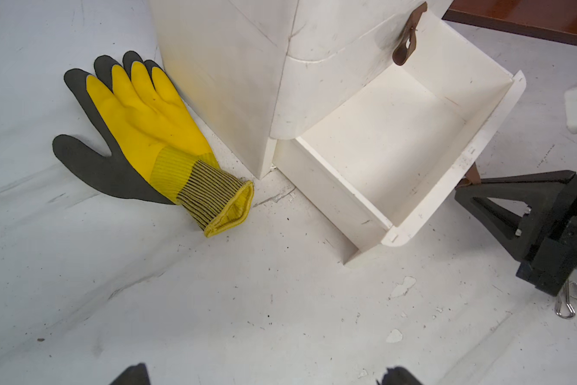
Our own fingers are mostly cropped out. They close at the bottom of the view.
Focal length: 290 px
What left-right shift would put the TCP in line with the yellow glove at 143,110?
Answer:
Looks like 0.132 m to the left.
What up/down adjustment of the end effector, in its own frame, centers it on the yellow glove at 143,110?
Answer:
It's 0.046 m up in the gripper's frame.
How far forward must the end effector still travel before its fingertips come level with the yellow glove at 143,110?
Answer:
0.255 m.
